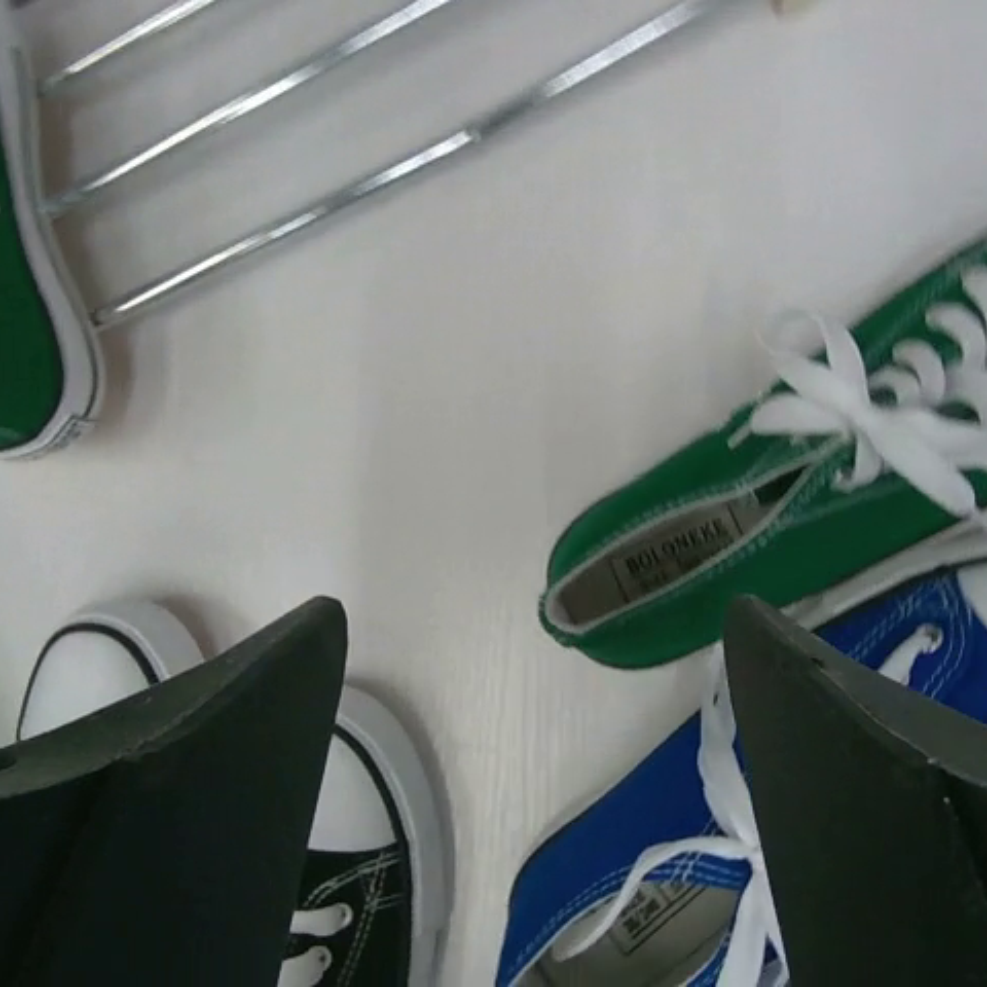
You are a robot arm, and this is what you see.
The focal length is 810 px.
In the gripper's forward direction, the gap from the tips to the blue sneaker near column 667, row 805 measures 11 mm.
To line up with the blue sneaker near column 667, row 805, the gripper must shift right.
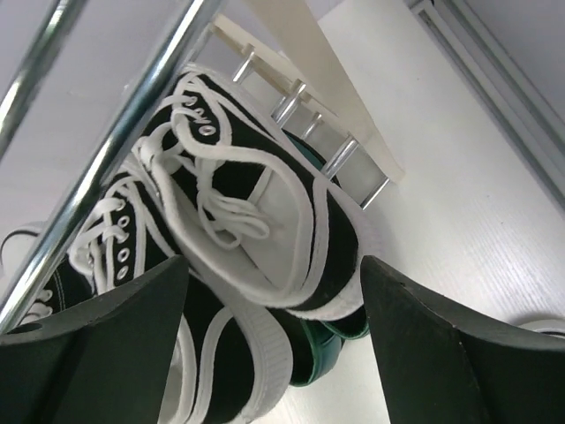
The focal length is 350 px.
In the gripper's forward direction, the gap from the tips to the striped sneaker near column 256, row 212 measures 42 mm.
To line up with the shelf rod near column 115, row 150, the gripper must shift left.
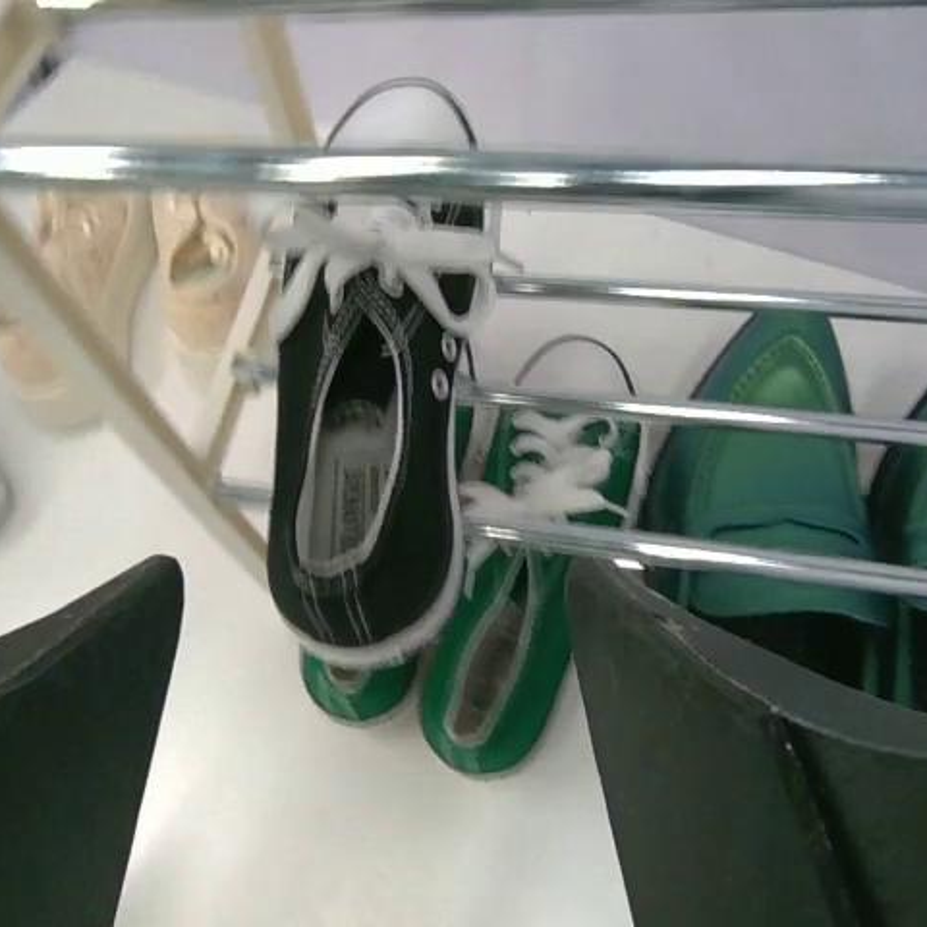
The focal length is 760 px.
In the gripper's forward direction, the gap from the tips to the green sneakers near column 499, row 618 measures 97 mm.
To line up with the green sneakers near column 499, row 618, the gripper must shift right.
